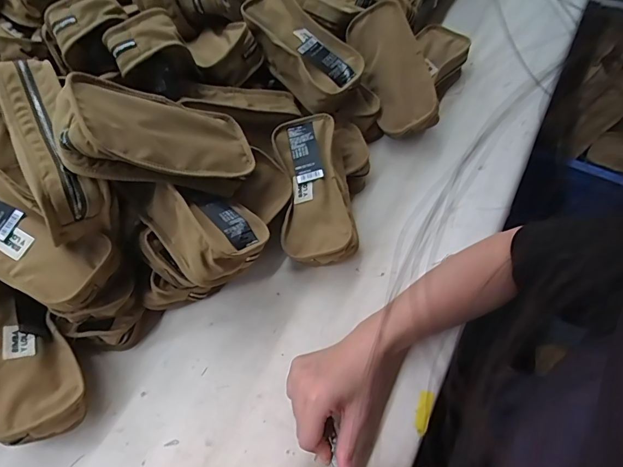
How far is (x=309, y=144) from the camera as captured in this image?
51.5 centimetres

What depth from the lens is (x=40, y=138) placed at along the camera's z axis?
35.9 cm

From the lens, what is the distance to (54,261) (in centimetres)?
39.5

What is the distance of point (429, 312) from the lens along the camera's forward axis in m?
0.42

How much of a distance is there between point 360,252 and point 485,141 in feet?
0.90

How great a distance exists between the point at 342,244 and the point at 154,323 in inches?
9.96

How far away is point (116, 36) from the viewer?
0.45 m

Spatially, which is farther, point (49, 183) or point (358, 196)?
point (358, 196)

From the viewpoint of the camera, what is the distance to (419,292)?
16.97 inches

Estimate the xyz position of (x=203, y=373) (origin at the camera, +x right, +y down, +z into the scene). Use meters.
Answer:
(-0.125, 0.162, 0.456)

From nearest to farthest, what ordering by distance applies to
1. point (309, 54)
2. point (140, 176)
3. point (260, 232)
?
point (140, 176)
point (260, 232)
point (309, 54)

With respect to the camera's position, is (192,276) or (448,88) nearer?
(192,276)

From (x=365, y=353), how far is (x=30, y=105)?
1.322ft

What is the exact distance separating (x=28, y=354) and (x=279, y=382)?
26.5cm

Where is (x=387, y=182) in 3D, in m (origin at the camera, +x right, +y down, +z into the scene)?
(0.110, -0.074, 0.580)

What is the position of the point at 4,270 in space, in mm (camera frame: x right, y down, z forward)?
(-301, 37, 381)

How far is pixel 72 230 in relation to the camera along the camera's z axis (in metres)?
0.37

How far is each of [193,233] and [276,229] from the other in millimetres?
150

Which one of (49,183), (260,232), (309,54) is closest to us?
(49,183)

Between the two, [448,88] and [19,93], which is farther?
[448,88]

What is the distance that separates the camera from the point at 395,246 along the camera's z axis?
0.53m

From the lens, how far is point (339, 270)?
517 mm

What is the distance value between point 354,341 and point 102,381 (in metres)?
0.30
